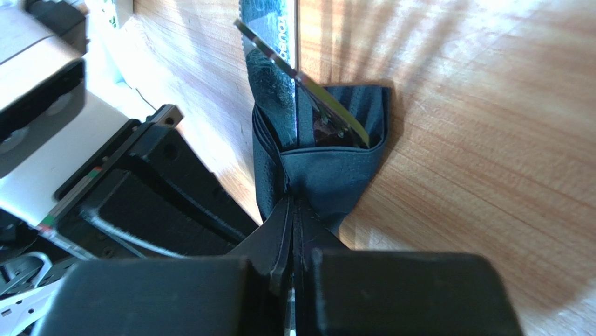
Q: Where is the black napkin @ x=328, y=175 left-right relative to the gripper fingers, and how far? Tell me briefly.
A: For the black napkin @ x=328, y=175: 13 millimeters to the right.
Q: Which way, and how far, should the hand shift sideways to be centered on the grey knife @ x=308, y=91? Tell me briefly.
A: Probably 5 millimeters to the right.
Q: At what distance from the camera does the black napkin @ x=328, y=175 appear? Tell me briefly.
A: The camera is 109 millimeters from the black napkin @ x=328, y=175.
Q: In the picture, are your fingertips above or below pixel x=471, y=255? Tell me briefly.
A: The fingertips appear above pixel x=471, y=255 in the picture.
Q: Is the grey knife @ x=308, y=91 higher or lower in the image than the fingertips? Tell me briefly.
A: The grey knife @ x=308, y=91 is higher in the image.
